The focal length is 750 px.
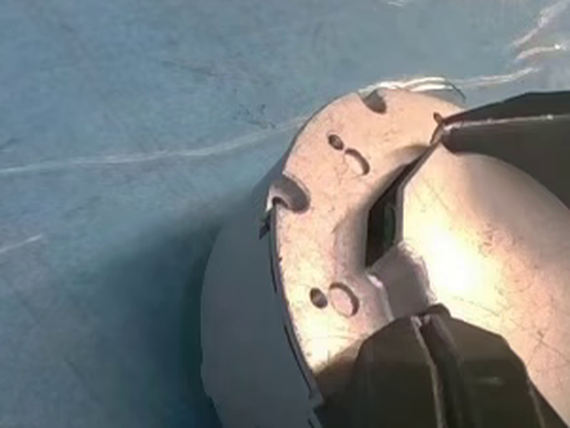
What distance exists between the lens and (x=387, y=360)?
0.084m

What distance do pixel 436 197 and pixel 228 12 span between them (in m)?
0.096

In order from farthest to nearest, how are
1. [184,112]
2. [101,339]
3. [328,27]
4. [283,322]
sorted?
[328,27] → [184,112] → [101,339] → [283,322]

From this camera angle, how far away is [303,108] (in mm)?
194

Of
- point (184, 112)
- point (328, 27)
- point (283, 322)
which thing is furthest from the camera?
point (328, 27)

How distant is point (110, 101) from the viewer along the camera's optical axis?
162mm

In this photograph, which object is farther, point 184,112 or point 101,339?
point 184,112

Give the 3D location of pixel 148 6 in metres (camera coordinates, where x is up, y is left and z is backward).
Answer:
(0.048, 0.031, -0.185)

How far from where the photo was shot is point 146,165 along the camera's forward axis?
15.7 centimetres

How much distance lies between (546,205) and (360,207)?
41 mm

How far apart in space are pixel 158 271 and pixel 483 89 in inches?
5.61

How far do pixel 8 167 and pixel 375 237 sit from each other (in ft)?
0.221

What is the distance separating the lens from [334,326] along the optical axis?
10.9 centimetres

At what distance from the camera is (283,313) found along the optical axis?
0.357 feet

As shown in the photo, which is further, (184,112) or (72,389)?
(184,112)

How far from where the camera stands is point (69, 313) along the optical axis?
12.9 cm

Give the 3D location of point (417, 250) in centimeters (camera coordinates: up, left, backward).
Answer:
(-0.6, -2.1, -11.8)

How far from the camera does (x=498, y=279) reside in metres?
0.126

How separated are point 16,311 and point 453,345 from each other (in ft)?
0.241

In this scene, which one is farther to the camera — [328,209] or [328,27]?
[328,27]

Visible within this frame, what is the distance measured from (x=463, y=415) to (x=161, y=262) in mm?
84

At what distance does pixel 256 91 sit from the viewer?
18.8 centimetres

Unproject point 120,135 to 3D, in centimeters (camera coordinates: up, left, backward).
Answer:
(1.5, 3.3, -15.8)
